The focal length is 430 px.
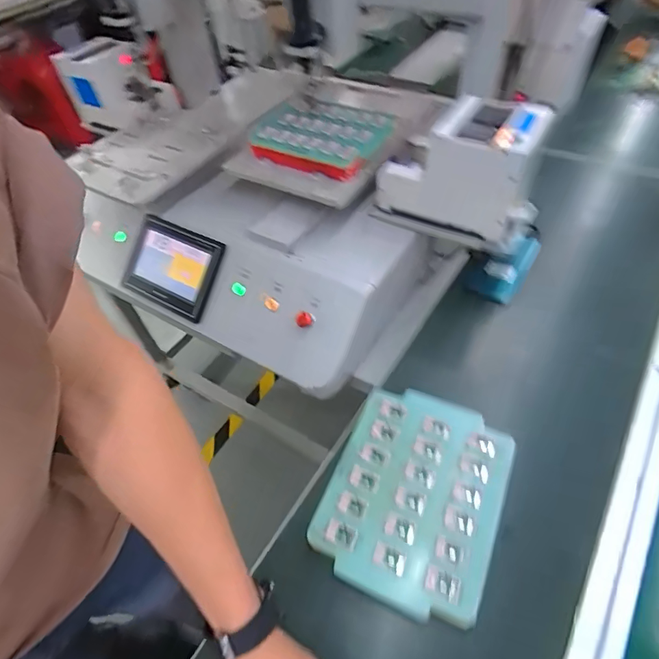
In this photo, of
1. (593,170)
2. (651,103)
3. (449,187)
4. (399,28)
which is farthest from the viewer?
(399,28)

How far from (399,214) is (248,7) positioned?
904 mm

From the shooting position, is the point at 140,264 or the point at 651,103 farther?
the point at 651,103

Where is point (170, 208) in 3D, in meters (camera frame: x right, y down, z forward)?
(-0.289, -0.219, 0.780)

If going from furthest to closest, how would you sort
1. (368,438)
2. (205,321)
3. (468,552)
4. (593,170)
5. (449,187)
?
(593,170)
(205,321)
(449,187)
(368,438)
(468,552)

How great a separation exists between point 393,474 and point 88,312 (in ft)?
1.19

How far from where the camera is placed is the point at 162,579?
53.6 cm

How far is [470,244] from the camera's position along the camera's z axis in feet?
2.15

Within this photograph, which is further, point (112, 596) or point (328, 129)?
point (328, 129)

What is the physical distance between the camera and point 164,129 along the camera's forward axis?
2.850 feet

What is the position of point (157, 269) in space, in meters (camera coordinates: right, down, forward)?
(-0.307, -0.107, 0.767)

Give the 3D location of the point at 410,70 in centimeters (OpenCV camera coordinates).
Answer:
(24.8, -79.1, 131.6)

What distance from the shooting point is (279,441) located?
1.22 m

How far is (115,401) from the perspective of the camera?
297 mm

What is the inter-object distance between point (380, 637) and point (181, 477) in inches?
22.82

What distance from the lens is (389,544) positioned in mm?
451

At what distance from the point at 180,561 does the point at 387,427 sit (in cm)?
27.9

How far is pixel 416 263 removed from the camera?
30.02 inches

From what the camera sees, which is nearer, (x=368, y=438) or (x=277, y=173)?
(x=368, y=438)

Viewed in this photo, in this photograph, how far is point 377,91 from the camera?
1168 mm

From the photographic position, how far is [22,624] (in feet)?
1.17

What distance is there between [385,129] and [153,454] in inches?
24.64

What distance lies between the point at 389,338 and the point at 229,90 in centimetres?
92.1
